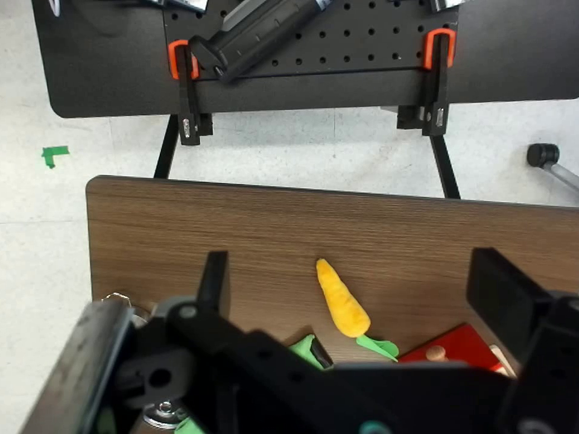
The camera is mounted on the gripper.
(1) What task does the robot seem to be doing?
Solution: It seems to be reaching for items on a table, perhaps to pick one up.
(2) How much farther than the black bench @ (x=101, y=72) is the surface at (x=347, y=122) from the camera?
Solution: ~28.8in.
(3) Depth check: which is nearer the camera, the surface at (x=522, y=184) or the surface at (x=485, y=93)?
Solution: The surface at (x=485, y=93).
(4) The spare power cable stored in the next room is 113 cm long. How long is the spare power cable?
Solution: The spare power cable is 113 cm long.
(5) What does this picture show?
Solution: A black robot gripper hovers over a wooden-topped table holding a toy carrot and a few other items, with a black table clamped with gear beyond it.
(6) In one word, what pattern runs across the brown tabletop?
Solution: Woodgrain
